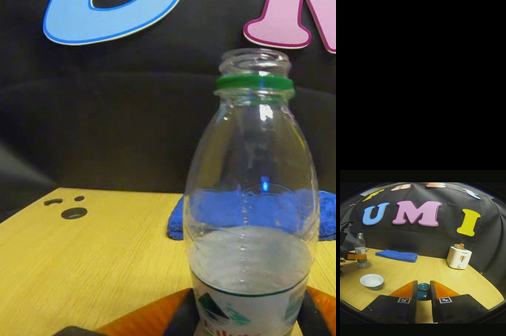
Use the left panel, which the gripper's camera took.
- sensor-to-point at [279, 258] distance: 77 millimeters.
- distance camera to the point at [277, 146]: 76 millimeters.
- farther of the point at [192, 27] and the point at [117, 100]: The point at [117, 100].
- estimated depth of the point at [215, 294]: 86 millimeters.
